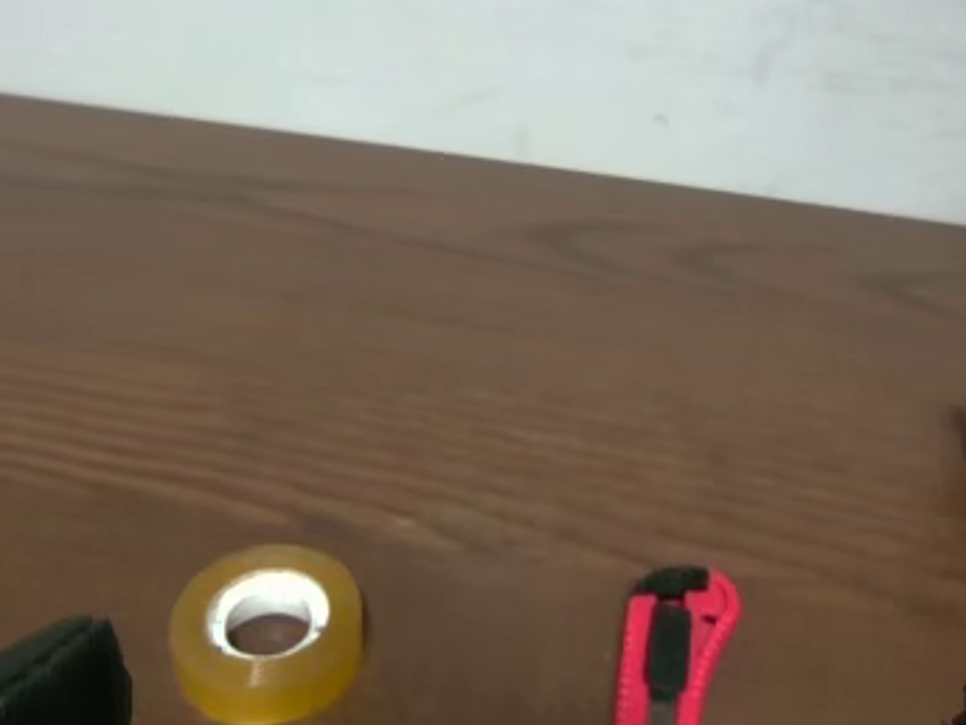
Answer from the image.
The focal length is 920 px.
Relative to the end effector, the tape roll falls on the left.
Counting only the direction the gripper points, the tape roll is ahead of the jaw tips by 6.1 inches.
